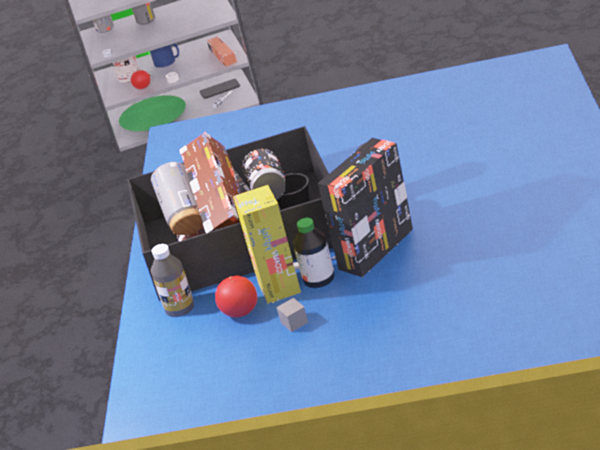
Q: Based on this photo, what's the distance between the bottle at (x=171, y=283) and the block at (x=292, y=314) in feet? Number only.
A: 0.8
Q: Less than 4.2 ft from the camera: is that where the box at (x=366, y=206) is? Write 1 for yes and 0 for no.
A: 0
Q: Along the viewing direction, how far away is the bottle at (x=171, y=283) in feet? Number only.
A: 7.5
Q: Need depth of pixel (x=146, y=209) from the camera. Use feet. Number only.
A: 8.6
Q: For this image, determine the depth of the block at (x=292, y=314). Use feet. Number only.
A: 7.2
Q: distance from camera to pixel (x=588, y=71) in feet? Number only.
A: 13.1
Q: What depth would a depth sensor at the camera report for pixel (x=321, y=415) in feet? Number only.
A: 4.3
